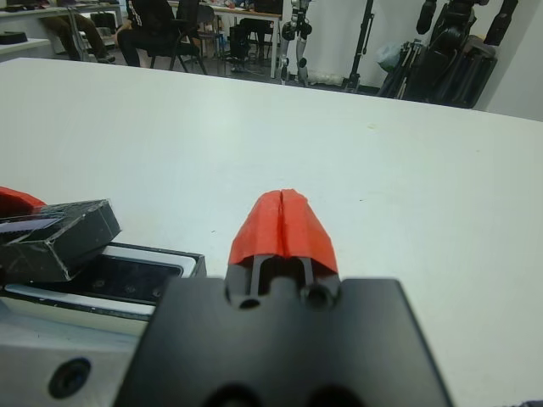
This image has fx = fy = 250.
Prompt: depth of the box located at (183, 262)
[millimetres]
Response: 155 millimetres

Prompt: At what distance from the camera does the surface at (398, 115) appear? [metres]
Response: 0.472 metres

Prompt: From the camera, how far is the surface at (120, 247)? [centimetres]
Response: 16.1 centimetres

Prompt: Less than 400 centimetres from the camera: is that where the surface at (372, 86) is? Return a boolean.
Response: True

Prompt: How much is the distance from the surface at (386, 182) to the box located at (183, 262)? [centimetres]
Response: 23.3 centimetres

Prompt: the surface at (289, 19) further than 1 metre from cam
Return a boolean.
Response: True

